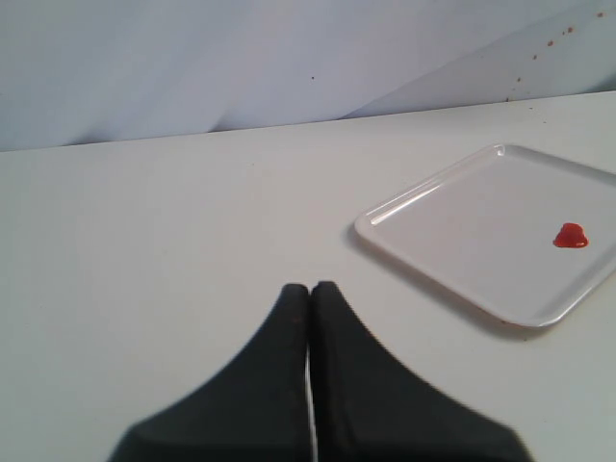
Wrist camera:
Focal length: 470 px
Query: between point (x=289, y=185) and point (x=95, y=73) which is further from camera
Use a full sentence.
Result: Between point (x=289, y=185) and point (x=95, y=73), the more distant from the lens is point (x=95, y=73).
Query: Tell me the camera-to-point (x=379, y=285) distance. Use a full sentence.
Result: The camera sees point (x=379, y=285) at a depth of 37.7 cm.
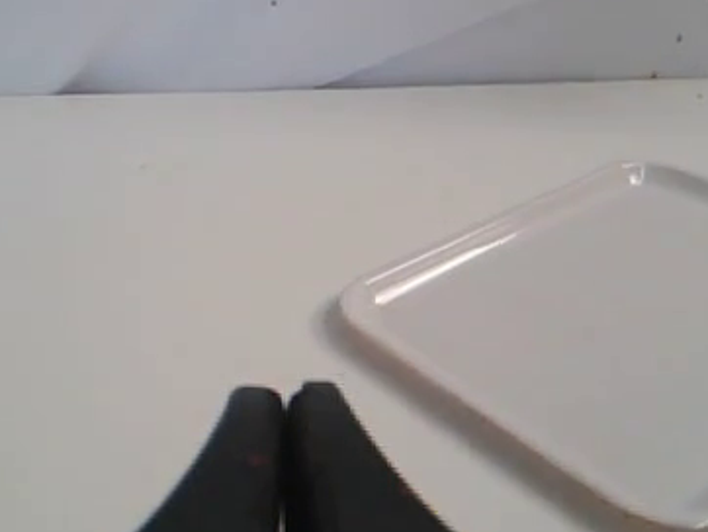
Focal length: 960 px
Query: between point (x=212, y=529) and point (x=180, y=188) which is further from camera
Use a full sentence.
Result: Between point (x=212, y=529) and point (x=180, y=188), the more distant from the lens is point (x=180, y=188).
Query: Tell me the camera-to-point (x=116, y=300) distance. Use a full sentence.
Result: The camera sees point (x=116, y=300) at a depth of 45.6 cm.
